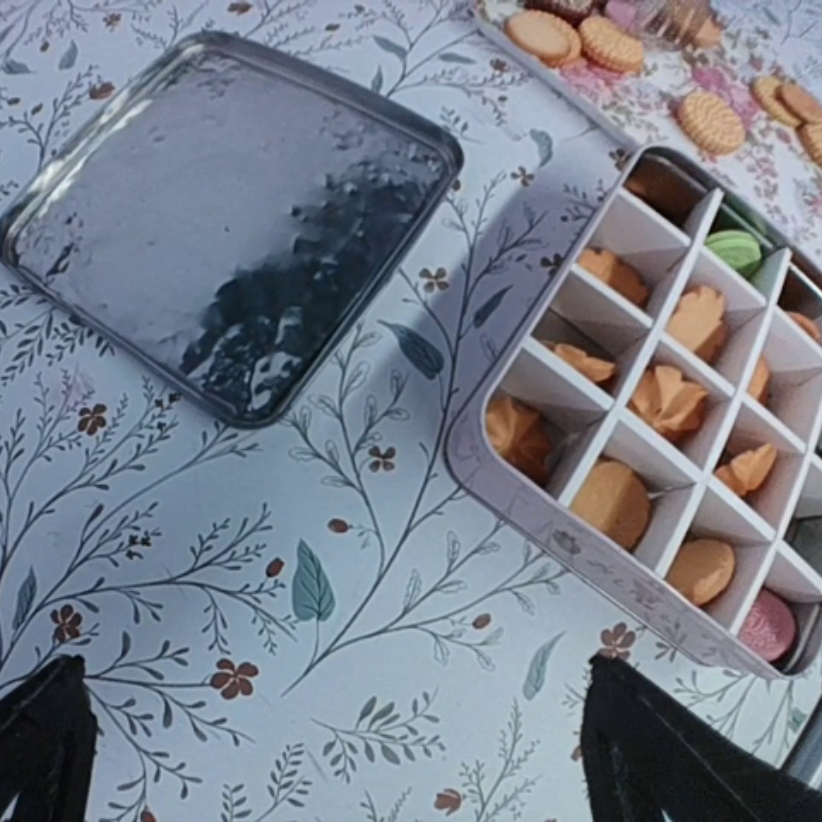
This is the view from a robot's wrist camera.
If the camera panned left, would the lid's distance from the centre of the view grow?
No
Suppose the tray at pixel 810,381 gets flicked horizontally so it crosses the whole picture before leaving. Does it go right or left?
Left
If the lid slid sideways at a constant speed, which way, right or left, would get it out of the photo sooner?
Left
